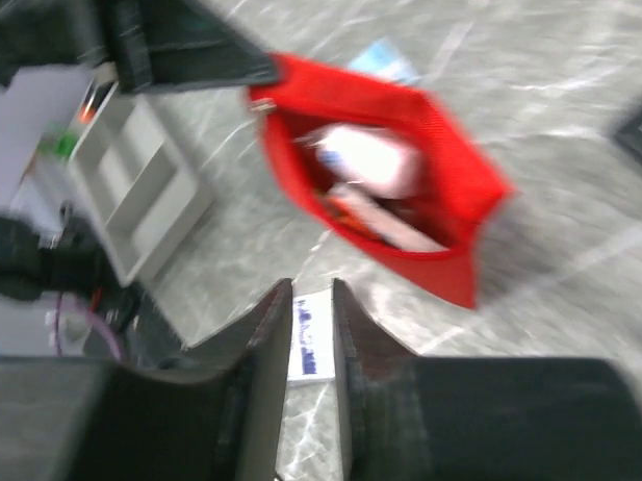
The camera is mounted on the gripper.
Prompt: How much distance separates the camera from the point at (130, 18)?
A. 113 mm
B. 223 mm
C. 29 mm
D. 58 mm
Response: B

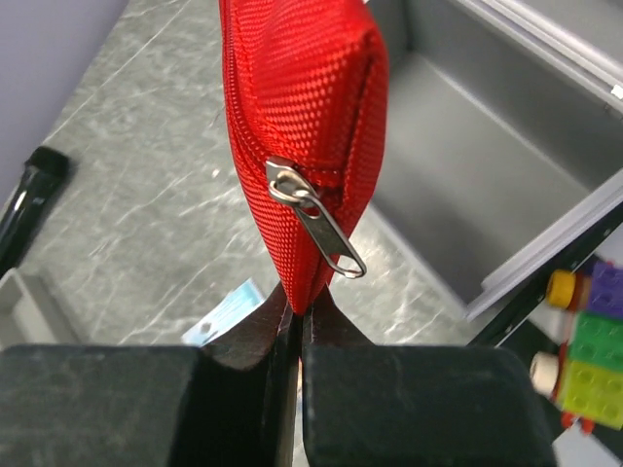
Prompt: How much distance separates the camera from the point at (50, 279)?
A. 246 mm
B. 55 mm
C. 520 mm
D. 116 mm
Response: C

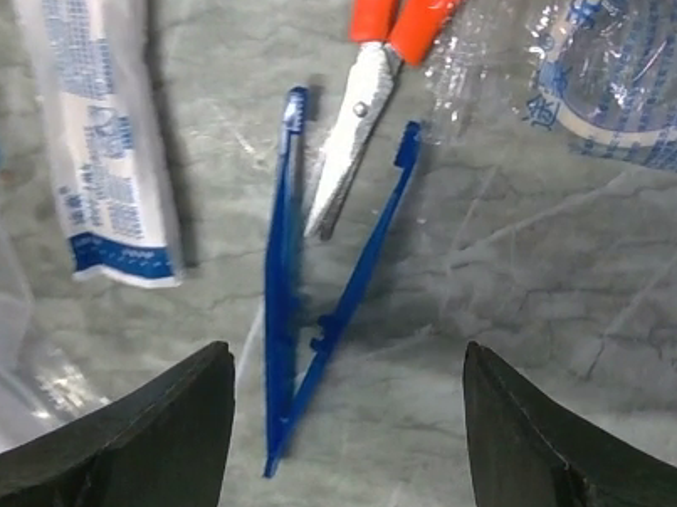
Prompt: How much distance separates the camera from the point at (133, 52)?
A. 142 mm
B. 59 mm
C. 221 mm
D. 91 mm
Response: A

